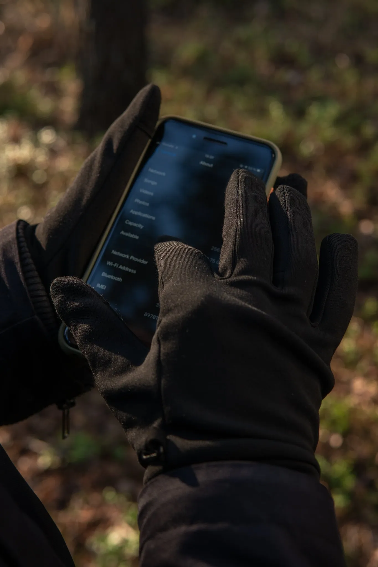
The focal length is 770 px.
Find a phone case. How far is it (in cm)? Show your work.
Location: (129, 186)
Opposite edges: (58, 335), (234, 131)
Apparent size = sqrt((234 - 58)^2 + (335 - 131)^2) = 269 px
Actual size: about 13.6 cm
Distance from the camera = focal length * actual size / apparent size = 770 * 13.6 / 269 = 38.9 cm
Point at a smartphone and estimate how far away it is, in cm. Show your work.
Location: (169, 211)
Opposite edges: (71, 352), (229, 131)
Apparent size = sqrt((229 - 71)^2 + (352 - 131)^2) = 272 px
Actual size: about 13.8 cm
Distance from the camera = focal length * actual size / apparent size = 770 * 13.8 / 272 = 39.1 cm
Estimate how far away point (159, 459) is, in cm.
29.1
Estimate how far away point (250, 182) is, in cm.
33.5
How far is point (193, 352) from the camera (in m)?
0.300
